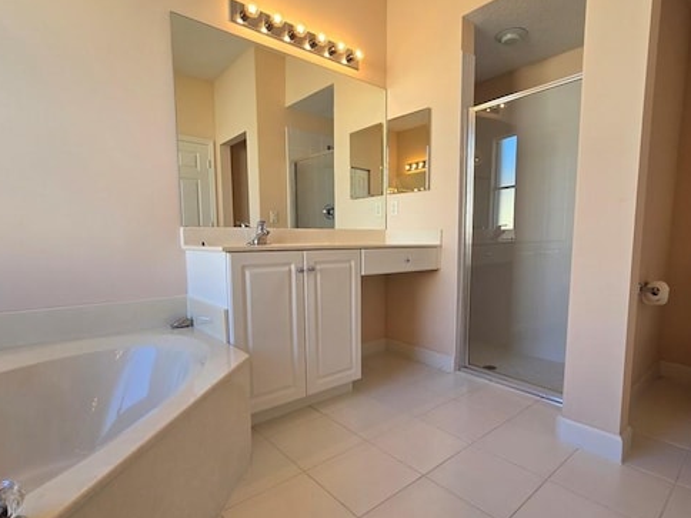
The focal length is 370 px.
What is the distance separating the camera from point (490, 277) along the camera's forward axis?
2.45 meters

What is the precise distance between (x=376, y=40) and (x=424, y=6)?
374 millimetres

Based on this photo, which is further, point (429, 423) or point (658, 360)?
point (658, 360)

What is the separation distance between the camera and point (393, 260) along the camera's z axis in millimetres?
2154

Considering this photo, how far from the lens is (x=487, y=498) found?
1181mm

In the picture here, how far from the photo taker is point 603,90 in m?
1.39

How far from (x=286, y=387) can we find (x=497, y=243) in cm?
163

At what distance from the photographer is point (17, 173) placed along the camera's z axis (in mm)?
1539

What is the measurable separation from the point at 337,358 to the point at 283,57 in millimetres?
1742

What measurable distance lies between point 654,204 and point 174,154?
2.41 meters

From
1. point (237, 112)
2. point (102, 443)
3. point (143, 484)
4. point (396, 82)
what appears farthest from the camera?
point (396, 82)

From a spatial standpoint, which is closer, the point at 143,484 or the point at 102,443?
the point at 143,484

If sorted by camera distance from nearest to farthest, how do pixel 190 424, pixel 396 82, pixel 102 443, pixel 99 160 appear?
pixel 190 424
pixel 102 443
pixel 99 160
pixel 396 82

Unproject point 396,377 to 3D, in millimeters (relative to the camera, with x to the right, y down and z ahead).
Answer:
(329, 763, 2309)

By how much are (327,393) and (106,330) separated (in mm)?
1098

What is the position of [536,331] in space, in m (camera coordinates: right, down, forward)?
(1.32, 0.51, 2.45)

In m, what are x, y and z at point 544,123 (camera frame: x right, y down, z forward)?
(1.23, -0.83, 2.27)

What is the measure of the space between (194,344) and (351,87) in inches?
75.4

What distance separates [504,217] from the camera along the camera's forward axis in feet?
8.00

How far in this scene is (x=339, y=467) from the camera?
140cm

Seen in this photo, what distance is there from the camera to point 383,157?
8.85 feet

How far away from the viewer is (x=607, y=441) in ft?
4.52

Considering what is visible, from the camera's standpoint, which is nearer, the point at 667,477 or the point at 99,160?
the point at 667,477
